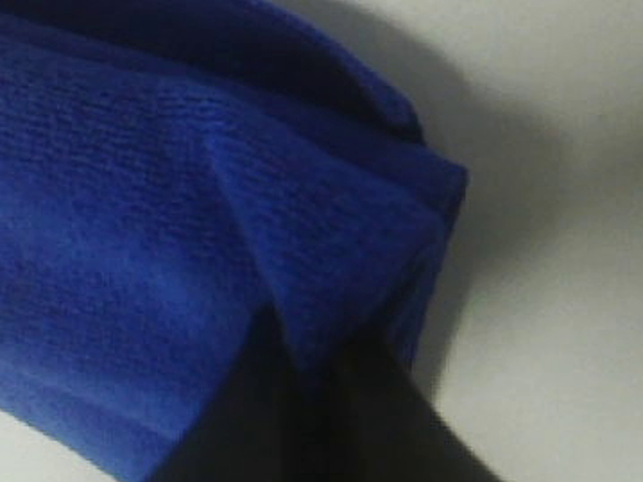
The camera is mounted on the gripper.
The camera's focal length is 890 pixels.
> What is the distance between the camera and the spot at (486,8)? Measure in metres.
0.136
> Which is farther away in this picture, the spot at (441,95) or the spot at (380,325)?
spot at (441,95)
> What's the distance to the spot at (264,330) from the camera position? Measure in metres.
0.110
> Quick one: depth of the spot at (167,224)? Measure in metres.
0.132
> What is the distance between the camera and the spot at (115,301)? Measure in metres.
0.139
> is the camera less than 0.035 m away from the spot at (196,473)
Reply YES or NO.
NO.
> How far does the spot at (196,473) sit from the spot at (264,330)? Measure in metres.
0.031
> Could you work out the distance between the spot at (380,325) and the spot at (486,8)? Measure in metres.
0.054
